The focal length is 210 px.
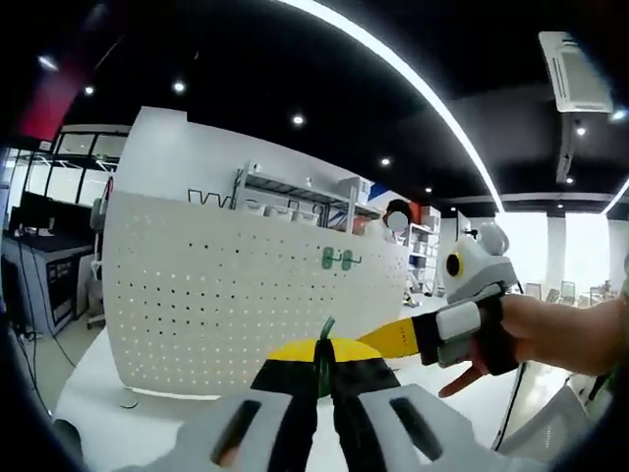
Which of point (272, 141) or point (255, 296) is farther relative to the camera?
point (272, 141)

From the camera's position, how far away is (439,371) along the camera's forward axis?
470 mm

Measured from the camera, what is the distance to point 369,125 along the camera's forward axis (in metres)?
2.564

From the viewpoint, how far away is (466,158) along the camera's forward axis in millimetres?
2753

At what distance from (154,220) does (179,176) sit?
8.229ft

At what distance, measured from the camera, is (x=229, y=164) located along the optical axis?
246.9cm

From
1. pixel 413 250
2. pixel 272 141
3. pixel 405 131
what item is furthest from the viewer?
pixel 413 250

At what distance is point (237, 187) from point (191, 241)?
7.820 ft

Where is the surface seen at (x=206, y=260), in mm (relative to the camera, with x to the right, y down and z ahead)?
(-178, 31, 294)

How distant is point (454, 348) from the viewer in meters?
0.111

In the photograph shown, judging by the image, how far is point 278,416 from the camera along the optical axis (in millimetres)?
44

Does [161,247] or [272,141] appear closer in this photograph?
[161,247]

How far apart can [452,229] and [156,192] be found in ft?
20.165

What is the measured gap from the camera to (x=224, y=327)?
0.308 meters

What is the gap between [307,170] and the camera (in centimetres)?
314.5

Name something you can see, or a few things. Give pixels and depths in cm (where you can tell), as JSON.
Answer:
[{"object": "white pegboard plate", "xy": [226, 295], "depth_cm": 31.1}, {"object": "thin green hook", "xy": [325, 332]}, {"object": "white table", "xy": [118, 433]}]

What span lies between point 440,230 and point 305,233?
5.584m

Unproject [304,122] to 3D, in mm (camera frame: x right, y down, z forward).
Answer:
(-219, -1662, 2581)
